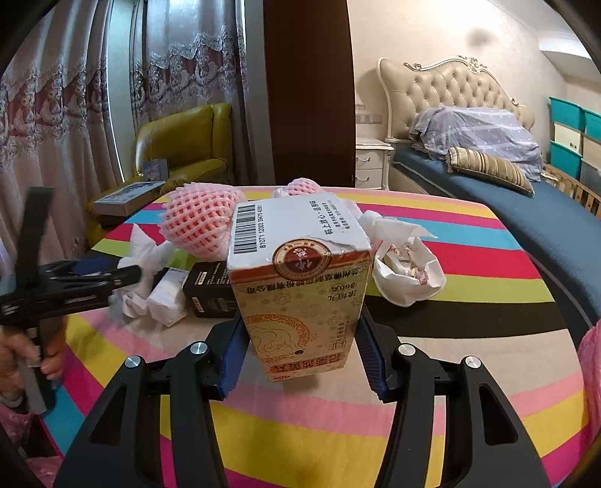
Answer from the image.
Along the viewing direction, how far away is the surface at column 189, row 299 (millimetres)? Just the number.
186
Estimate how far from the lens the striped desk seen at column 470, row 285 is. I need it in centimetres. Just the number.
20.7
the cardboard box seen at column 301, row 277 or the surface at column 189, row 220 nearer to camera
cardboard box seen at column 301, row 277
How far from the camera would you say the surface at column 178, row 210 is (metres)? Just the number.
0.189
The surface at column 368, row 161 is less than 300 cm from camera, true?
yes
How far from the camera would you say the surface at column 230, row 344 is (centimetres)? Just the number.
8.0
